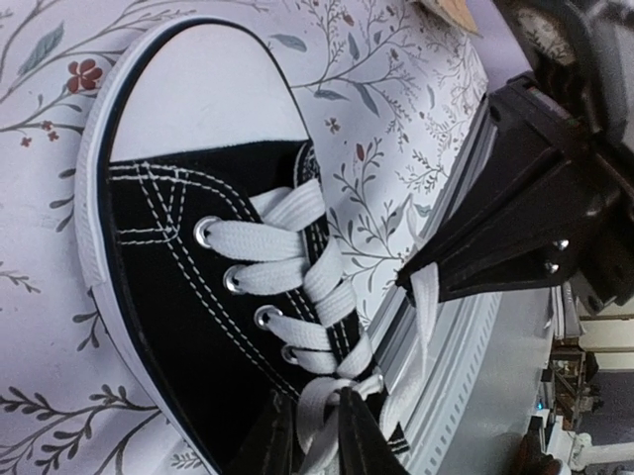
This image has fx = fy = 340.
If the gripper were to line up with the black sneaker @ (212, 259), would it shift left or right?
The answer is left.
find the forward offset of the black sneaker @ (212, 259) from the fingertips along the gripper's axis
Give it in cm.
2.0 centimeters along the approach axis.
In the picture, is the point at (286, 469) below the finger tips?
Yes.
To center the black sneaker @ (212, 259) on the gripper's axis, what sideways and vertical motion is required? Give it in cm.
Shift 3.0 centimeters to the left and 3.9 centimeters up.
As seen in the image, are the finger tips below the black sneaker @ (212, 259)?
Yes.
